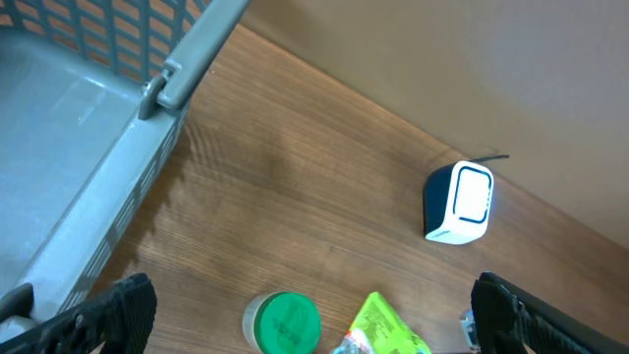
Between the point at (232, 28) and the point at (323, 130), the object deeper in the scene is the point at (323, 130).
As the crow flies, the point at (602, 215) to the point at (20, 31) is 1031mm.
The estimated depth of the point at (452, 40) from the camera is 439mm.
